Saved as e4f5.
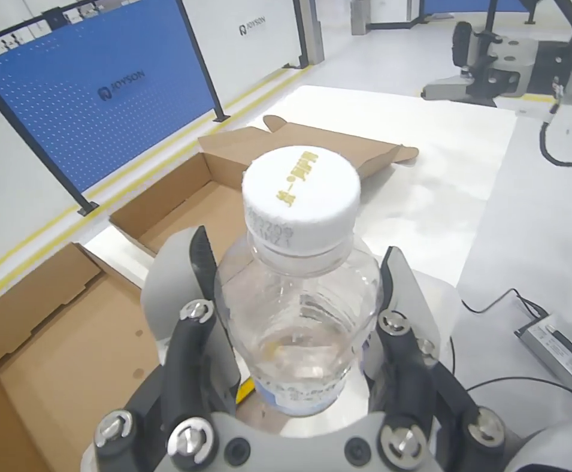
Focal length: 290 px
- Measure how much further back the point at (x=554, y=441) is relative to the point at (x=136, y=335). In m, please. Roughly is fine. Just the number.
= 0.12
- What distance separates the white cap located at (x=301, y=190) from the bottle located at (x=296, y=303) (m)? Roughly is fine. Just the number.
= 0.04
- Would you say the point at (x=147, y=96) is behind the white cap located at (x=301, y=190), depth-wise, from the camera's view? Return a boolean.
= true
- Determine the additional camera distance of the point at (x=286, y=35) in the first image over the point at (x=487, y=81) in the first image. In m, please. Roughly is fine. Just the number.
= 2.99
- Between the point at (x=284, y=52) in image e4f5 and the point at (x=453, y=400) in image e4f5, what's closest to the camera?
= point at (x=453, y=400) in image e4f5
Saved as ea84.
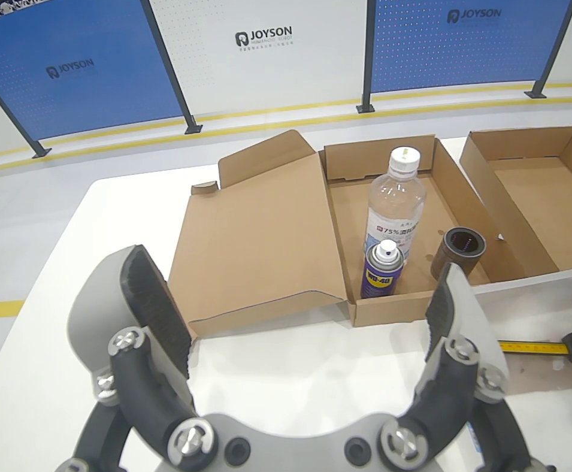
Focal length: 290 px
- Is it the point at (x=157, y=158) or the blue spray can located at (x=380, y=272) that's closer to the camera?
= blue spray can located at (x=380, y=272)
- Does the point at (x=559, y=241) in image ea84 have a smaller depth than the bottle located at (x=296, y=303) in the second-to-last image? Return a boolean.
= false
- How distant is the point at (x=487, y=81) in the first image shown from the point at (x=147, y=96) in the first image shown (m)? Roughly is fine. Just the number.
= 2.63
